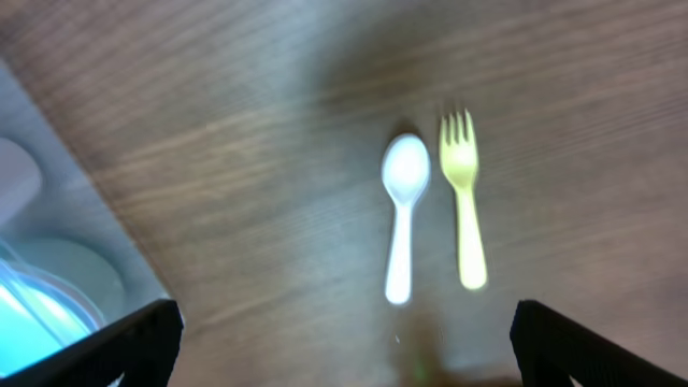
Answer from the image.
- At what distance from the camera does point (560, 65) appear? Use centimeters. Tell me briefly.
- The depth is 22.0 cm.
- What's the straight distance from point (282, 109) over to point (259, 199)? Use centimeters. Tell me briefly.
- About 7.5 cm apart.
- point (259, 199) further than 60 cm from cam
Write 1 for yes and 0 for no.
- 0
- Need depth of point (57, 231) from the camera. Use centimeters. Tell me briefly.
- Roughly 29.7 cm.
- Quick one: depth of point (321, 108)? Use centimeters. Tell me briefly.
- I'd estimate 23.9 cm.
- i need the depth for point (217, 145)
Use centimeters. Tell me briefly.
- The depth is 25.4 cm.
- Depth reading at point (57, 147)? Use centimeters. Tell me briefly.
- Roughly 26.0 cm.
